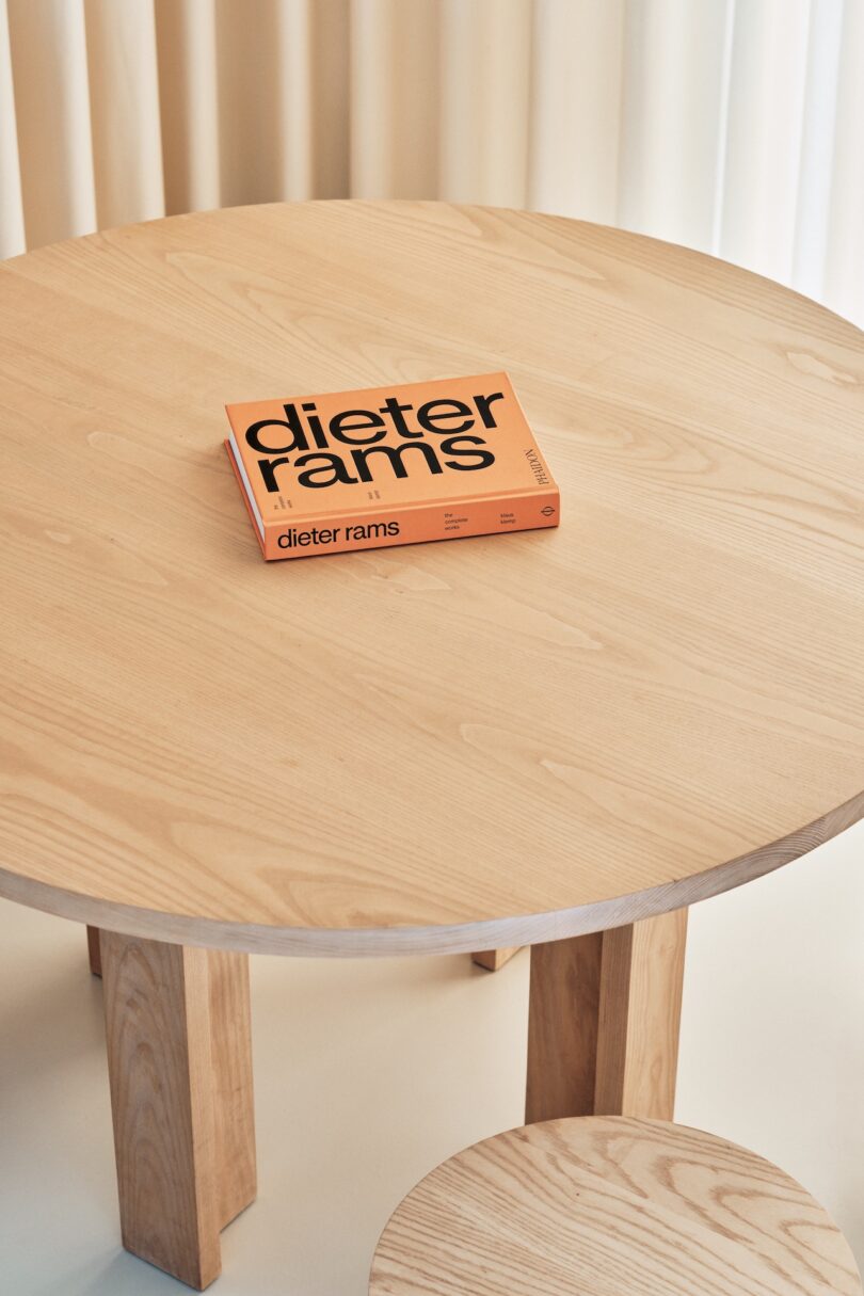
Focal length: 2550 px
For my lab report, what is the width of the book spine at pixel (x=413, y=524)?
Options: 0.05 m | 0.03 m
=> 0.03 m
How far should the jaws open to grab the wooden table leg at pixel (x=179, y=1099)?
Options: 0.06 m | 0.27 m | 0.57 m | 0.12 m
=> 0.12 m
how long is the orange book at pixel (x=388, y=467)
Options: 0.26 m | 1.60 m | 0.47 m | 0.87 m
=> 0.26 m
